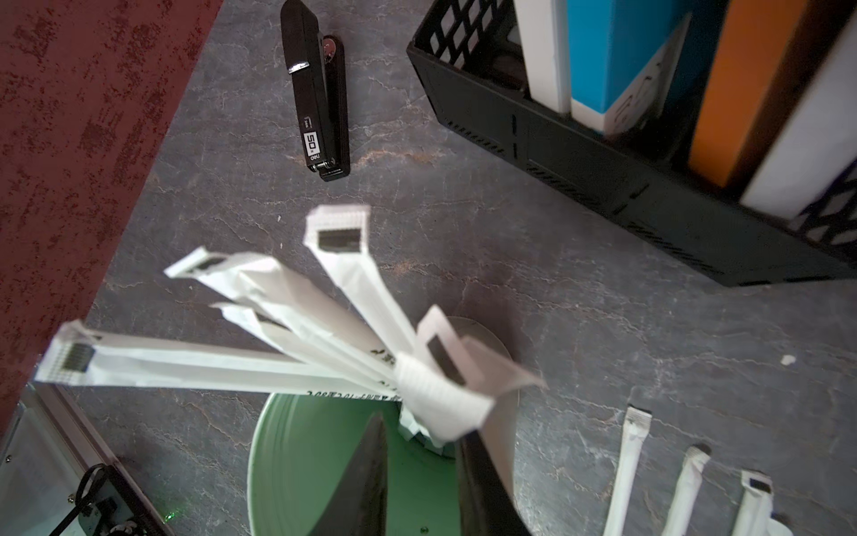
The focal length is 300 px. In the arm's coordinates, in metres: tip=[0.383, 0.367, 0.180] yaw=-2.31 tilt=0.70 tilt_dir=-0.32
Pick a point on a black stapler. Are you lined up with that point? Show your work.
Black stapler: at (314, 54)
Where the gripper would land if lowered straight down: (489, 362)
Offset right in the image ≈ -0.147 m
Offset up in the image ≈ 0.259 m
Image right, in the arm's axes = (cos(yaw), sin(yaw)) = (cos(-2.31), sin(-2.31)) = (-0.674, -0.739)
Image up, in the arm's axes = (-sin(yaw), cos(yaw)) = (0.739, -0.674)
Move = offset right × image right + offset up × image up = -0.147 × (-0.674, -0.739) + 0.259 × (0.739, -0.674) = (0.290, -0.066) m
Goal = tip + move = (0.383, 0.367) + (0.290, -0.066) = (0.673, 0.301) m
Length of the move = √(0.290² + (-0.066)²) = 0.297 m
Lined up (within 0.02 m)? 0.297 ≥ 0.02, so no
